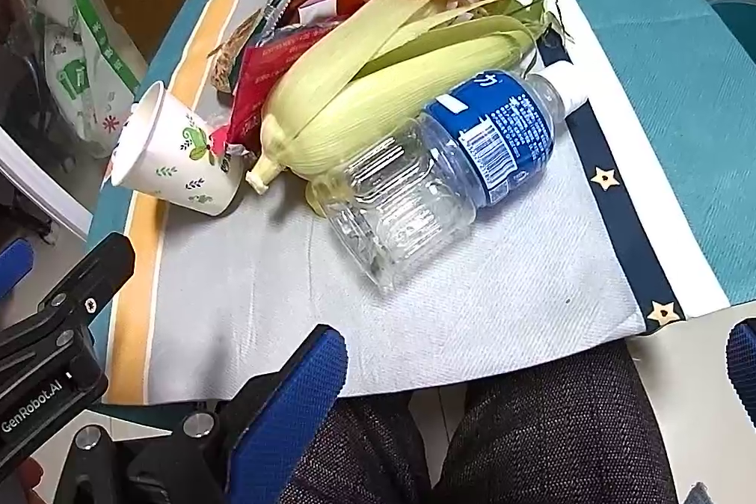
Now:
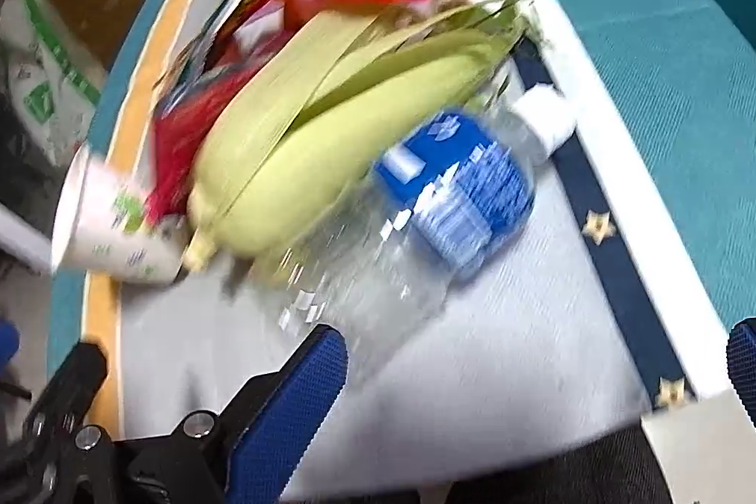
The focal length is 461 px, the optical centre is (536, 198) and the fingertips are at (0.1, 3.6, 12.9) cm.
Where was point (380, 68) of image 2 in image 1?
[432, 38]
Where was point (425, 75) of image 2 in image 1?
[467, 48]
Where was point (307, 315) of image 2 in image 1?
[350, 238]
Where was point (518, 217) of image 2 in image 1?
[540, 157]
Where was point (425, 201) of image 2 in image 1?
[467, 132]
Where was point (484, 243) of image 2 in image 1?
[512, 171]
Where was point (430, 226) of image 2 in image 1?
[470, 151]
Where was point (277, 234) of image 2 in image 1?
[338, 156]
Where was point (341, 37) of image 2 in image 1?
[402, 10]
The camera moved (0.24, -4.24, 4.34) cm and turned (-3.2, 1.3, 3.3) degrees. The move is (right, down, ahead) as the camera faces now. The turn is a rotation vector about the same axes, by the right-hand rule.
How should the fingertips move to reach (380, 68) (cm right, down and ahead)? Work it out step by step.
Match in image 1: (432, 38)
Lens distortion: small
Corrected for the turn = (432, 38) rotated by (3.2, -1.3, -3.3) degrees = (409, 14)
Parallax in y = 14 - 68 = -54 px
Pixels from centre = 14 - 198 = -184 px
Depth = (focal length * move down - pixels from centre * move ahead) / parallax = (461 * (-4.24) - (-184) * 4.34) / (-54) = (-1954.64 - (-798.56)) / (-54) = -1156.08 / (-54) = 21.4 cm
Right of the camera ≈ -7.7 cm
Down from the camera ≈ -6.4 cm
Offset = (right, down, depth) - fingertips = (-7.7, -6.4, 21.4) - (0.1, 3.6, 12.9) = (-7.8, -10.0, 8.5) cm
Between the fingers? no
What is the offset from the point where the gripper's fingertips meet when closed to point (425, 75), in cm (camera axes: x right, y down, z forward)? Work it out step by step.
Match in image 1: (467, 48)
Lens distortion: small
Corrected for the turn = (467, 48) rotated by (3.2, -1.3, -3.3) degrees = (445, 23)
Parallax in y = 23 - 75 = -52 px
Pixels from centre = 23 - 198 = -175 px
Depth = (focal length * move down - pixels from centre * move ahead) / parallax = (461 * (-4.24) - (-175) * 4.34) / (-52) = (-1954.64 - (-759.5)) / (-52) = -1195.14 / (-52) = 23.0 cm
Right of the camera ≈ -5.8 cm
Down from the camera ≈ -6.4 cm
Offset = (right, down, depth) - fingertips = (-5.8, -6.4, 23.0) - (0.1, 3.6, 12.9) = (-5.9, -10.0, 10.1) cm
Between the fingers? no
